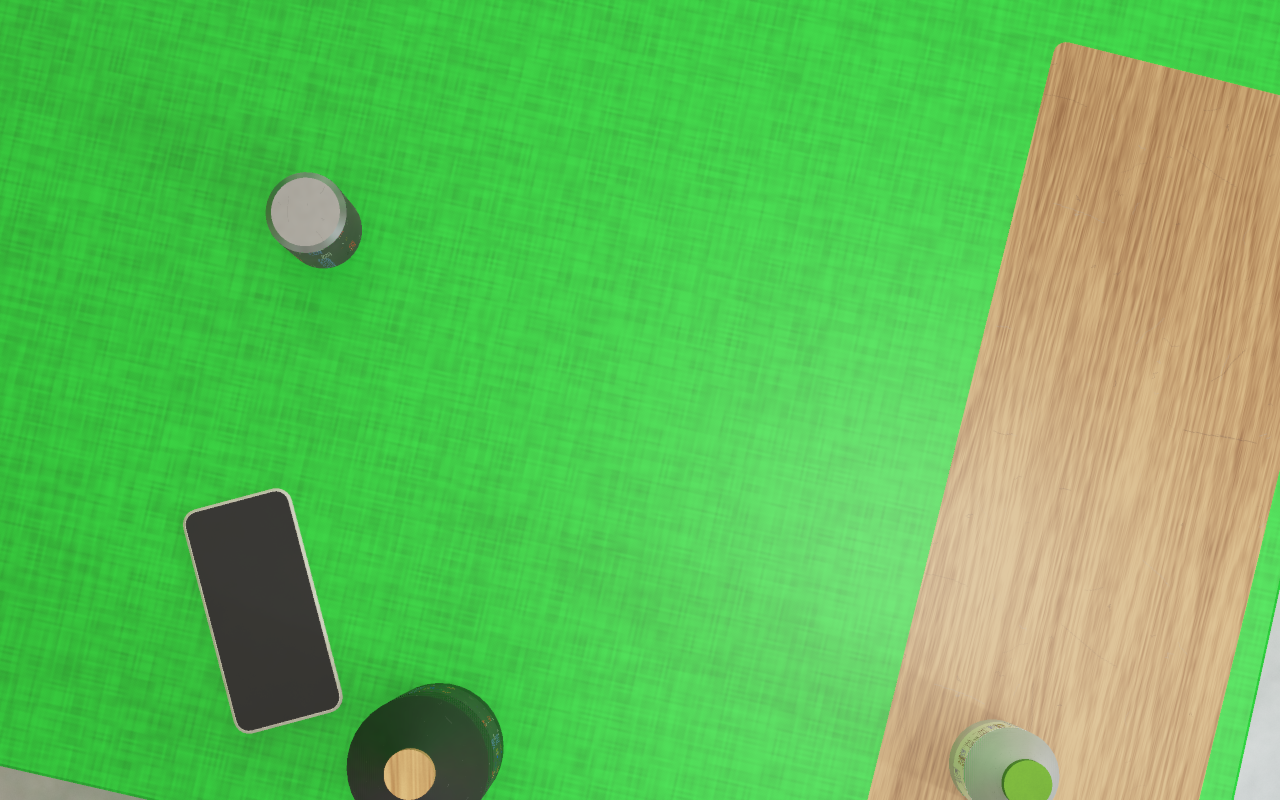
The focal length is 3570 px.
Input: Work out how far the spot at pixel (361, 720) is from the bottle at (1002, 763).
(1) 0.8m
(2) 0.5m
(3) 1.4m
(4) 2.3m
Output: (2) 0.5m
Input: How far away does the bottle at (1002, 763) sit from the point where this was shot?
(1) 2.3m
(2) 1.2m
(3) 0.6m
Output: (1) 2.3m
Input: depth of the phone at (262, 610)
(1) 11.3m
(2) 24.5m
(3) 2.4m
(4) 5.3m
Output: (3) 2.4m
